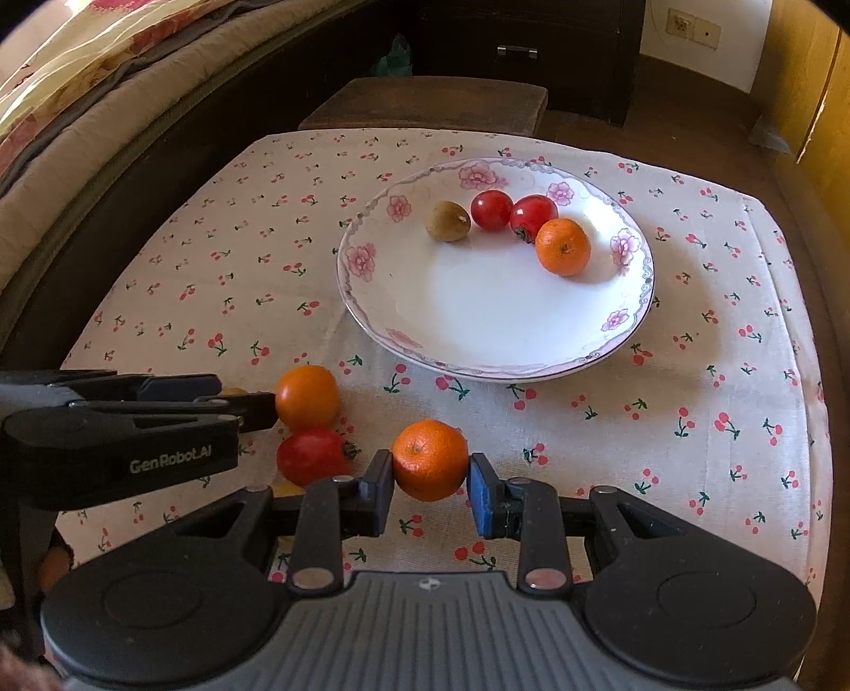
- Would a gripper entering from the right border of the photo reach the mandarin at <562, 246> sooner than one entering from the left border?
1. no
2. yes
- 2.
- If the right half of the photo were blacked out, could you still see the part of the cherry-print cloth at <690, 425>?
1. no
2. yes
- 1.
